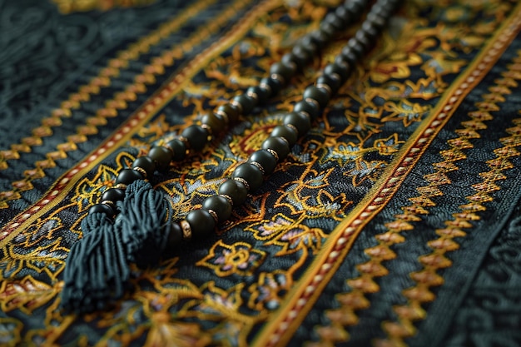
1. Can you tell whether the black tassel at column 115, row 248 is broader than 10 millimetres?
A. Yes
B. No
A. Yes
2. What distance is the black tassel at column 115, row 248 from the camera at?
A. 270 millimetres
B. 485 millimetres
A. 270 millimetres
